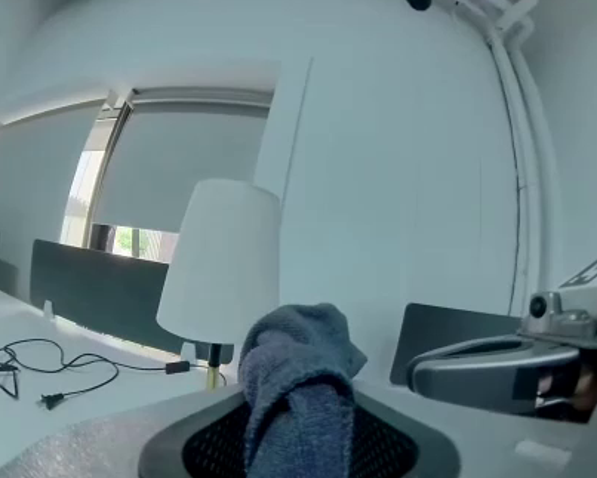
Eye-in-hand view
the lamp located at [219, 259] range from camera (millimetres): 221
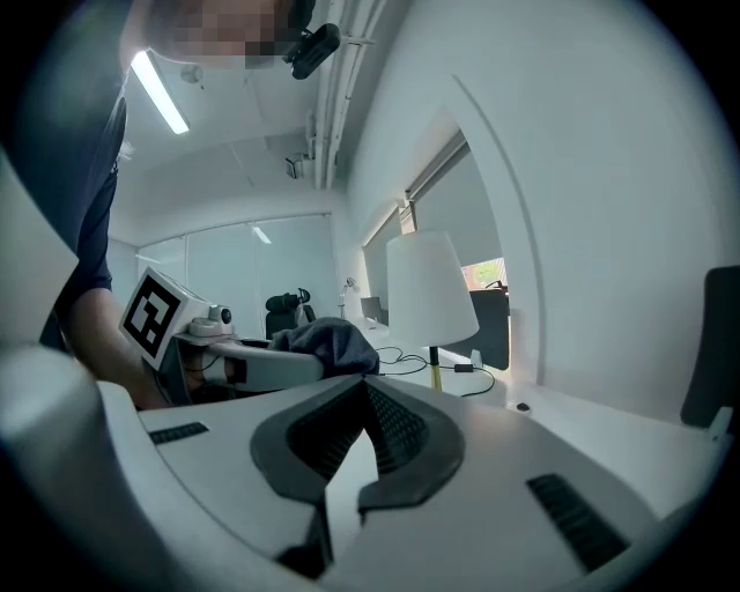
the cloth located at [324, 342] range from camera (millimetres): 151
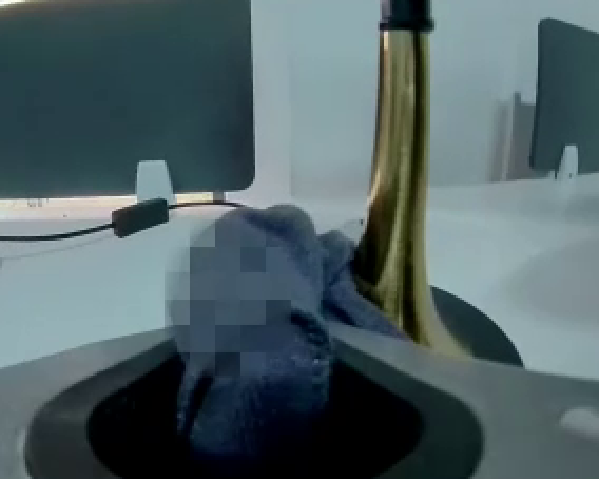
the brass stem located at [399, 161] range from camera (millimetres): 100
